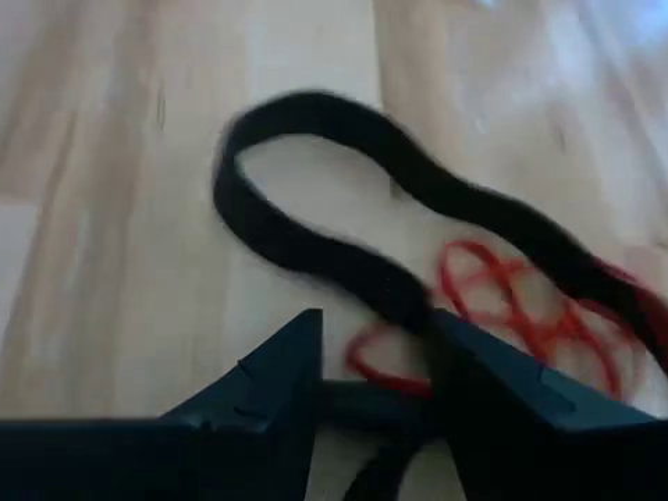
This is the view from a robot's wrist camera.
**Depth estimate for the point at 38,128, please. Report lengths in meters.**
About 0.114 m from the camera.

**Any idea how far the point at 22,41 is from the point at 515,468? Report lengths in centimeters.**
Roughly 15.5 cm in a straight line.

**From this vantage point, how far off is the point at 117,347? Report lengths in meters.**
It's roughly 0.098 m from the lens.

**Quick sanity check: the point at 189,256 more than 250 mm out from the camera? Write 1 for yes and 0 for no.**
0

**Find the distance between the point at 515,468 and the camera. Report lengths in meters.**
I'd say 0.065 m.

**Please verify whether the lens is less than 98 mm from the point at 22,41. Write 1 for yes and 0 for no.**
0

